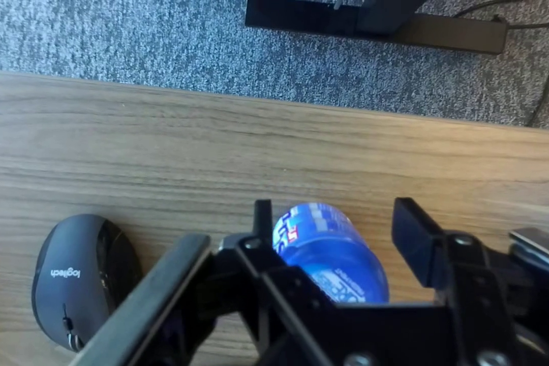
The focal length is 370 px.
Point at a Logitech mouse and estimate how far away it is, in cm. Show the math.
Location: (89, 270)
Endpoints: (38, 323), (118, 229)
Apparent size = √((118 − 38)² + (323 − 229)²) = 123 px
Real size ≈ 8.1 cm
Distance = focal length × real size ÷ apparent size = 370 × 8.1 ÷ 123 = 24.4 cm
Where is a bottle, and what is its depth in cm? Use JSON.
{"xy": [319, 244], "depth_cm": 16.6}
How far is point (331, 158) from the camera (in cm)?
25.5
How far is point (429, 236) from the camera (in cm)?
13.4
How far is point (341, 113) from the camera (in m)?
0.250
